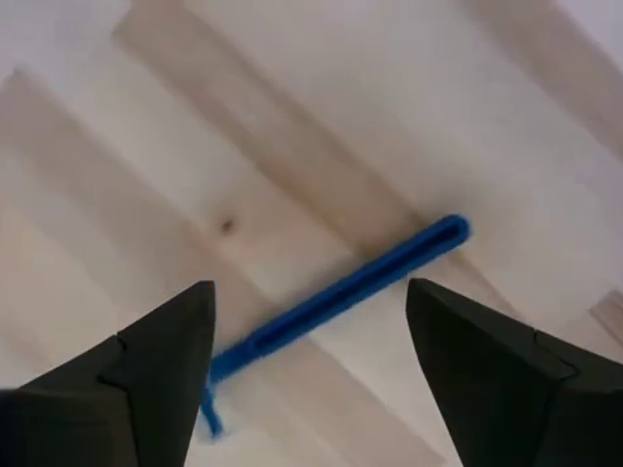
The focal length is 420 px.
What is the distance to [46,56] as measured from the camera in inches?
5.56

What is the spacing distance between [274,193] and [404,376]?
8.3 cm

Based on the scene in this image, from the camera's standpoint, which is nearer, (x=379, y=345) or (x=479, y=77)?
(x=479, y=77)

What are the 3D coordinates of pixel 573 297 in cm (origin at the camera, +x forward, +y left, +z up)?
(14.9, -8.8, -2.2)

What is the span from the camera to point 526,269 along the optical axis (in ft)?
0.485

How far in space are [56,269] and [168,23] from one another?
4.01 inches

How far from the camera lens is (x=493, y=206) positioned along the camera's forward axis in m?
0.144

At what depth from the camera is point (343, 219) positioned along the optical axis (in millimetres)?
148

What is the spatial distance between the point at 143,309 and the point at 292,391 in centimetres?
6.6

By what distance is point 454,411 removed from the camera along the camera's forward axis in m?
0.094

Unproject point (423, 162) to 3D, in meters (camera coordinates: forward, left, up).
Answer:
(0.142, -0.037, 0.023)

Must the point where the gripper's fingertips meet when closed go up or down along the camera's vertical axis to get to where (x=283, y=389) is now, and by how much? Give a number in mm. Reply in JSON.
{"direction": "down", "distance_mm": 43}

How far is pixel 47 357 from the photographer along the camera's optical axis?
0.168 meters

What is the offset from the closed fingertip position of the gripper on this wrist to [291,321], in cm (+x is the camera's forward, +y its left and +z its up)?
(4.4, 1.0, -1.4)

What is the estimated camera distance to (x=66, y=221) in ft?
0.506

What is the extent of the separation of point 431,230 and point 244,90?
0.078m

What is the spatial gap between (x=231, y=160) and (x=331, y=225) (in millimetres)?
42

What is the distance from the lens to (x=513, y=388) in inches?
2.92

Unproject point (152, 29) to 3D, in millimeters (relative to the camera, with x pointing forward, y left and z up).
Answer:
(137, 54, 69)

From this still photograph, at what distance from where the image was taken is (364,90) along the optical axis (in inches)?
5.44

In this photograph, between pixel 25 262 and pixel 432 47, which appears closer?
pixel 432 47

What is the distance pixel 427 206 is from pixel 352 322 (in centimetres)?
4.9

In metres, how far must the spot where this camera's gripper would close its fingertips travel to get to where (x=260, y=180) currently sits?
0.055

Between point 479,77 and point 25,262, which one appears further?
point 25,262

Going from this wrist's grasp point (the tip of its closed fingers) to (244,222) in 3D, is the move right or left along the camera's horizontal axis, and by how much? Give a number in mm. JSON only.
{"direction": "left", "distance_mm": 26}
